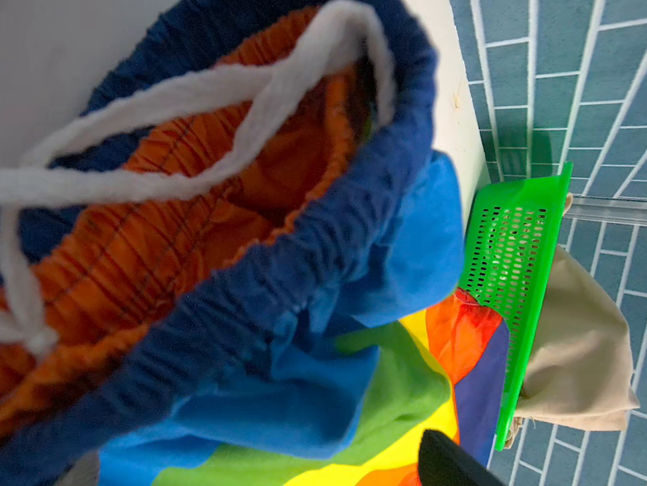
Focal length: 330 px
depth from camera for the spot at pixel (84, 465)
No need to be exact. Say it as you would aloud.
Sixty-three millimetres
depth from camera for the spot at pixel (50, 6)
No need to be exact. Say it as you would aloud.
Sixty-two millimetres
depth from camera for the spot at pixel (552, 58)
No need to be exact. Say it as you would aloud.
Three hundred seventy-six millimetres
